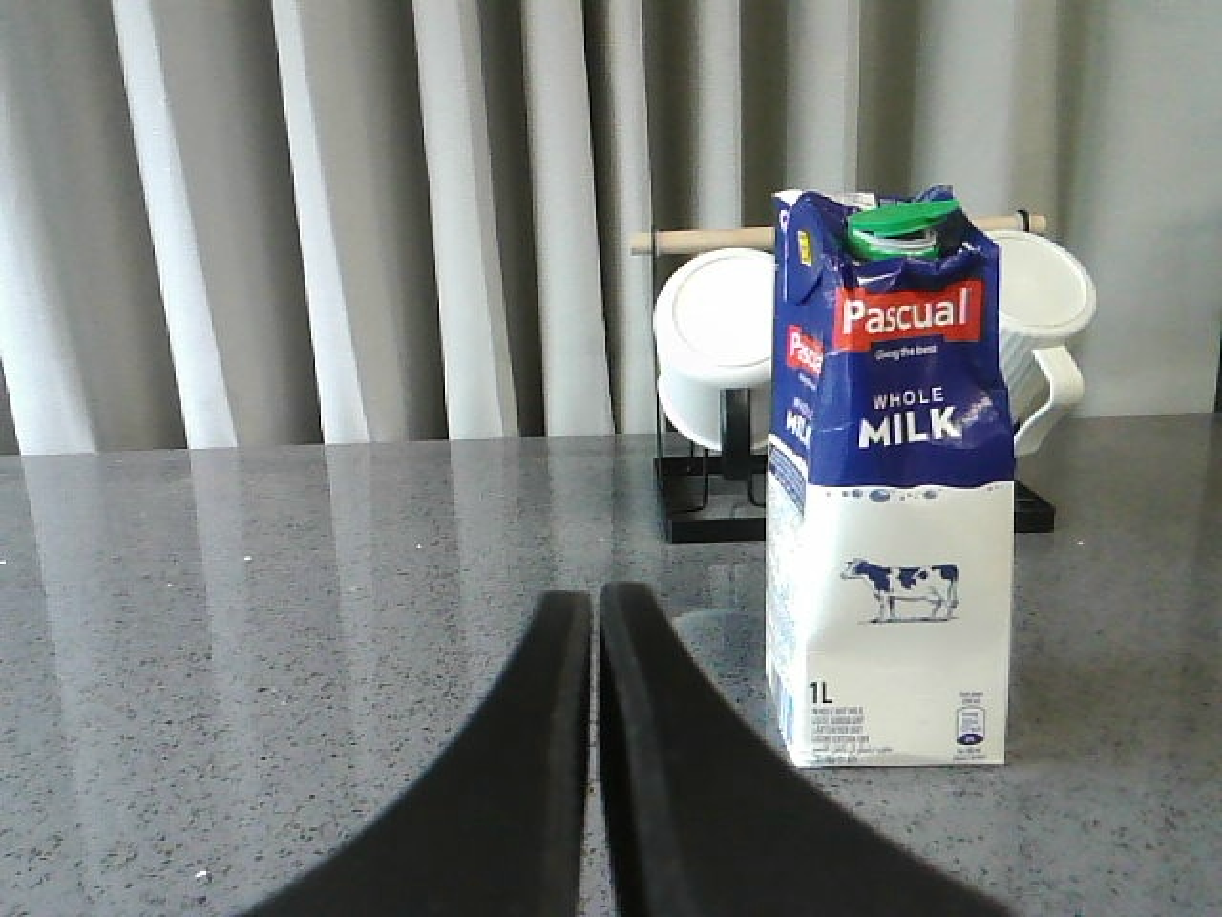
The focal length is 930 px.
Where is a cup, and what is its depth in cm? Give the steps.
Pixel: (1045, 300)
Edge pixels: (1040, 238), (1056, 421)
Size in pixels = sqrt((1056 - 1040)^2 + (421 - 238)^2) = 184 px
Real size: about 10.1 cm
Distance = focal length * real size / size in pixels = 930 * 10.1 / 184 = 51.0 cm
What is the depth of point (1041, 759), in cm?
34.1
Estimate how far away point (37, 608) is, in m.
0.503
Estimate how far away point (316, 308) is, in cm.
77.0
